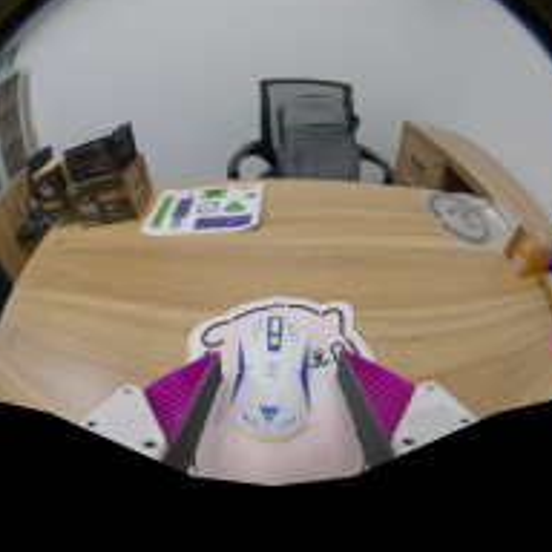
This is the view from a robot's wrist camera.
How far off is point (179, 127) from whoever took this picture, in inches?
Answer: 53.1 inches from the camera.
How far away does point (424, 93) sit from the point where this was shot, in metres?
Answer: It's about 1.041 metres away.
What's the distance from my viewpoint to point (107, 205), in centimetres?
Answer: Around 38.6 centimetres.
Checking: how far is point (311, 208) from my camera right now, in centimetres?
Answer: Point (311, 208) sits about 42.2 centimetres away.
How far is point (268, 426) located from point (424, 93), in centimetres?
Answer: It comes to 179.3 centimetres.
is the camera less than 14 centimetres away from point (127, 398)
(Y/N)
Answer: Y
